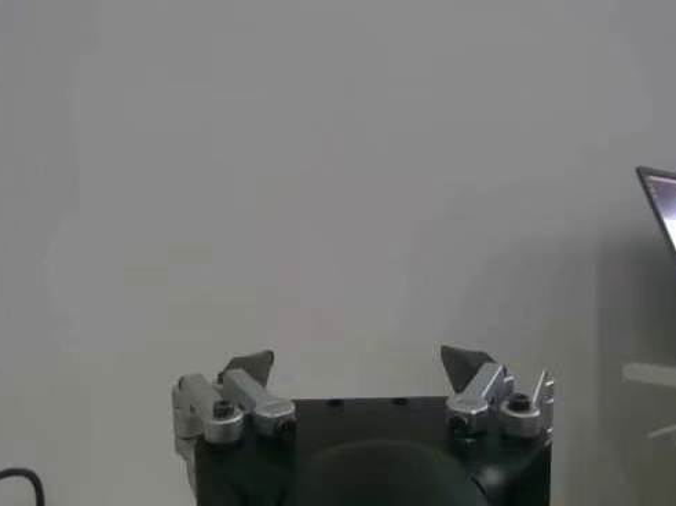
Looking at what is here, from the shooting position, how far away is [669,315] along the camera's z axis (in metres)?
0.599

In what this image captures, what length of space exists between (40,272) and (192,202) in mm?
171

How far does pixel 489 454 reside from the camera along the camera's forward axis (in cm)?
13.3

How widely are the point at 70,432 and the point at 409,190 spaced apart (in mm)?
455

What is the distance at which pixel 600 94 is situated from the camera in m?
0.635

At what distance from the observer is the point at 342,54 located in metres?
0.569

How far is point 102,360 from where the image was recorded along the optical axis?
18.72 inches

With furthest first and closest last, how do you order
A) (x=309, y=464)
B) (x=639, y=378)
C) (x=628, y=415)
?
(x=628, y=415)
(x=639, y=378)
(x=309, y=464)

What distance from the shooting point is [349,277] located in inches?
20.96

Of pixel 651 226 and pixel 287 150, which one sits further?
pixel 651 226

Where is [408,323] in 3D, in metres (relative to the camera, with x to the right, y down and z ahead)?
(0.083, 0.084, 0.536)

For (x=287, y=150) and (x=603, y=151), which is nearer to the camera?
(x=287, y=150)

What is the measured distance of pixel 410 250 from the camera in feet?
1.803

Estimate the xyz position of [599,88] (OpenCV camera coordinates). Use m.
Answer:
(0.372, -0.233, 0.636)

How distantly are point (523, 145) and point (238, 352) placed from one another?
44.9 cm

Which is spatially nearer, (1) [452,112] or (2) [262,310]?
(2) [262,310]

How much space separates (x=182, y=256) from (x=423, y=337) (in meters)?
0.292

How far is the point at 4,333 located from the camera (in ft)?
1.526

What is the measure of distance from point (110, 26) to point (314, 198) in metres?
0.304

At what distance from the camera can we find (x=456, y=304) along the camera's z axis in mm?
549

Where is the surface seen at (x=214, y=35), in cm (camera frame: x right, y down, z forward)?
(-14.7, -25.8, 54.3)

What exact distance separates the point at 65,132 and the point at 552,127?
1.980ft

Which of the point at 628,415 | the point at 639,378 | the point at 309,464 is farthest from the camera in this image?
the point at 628,415
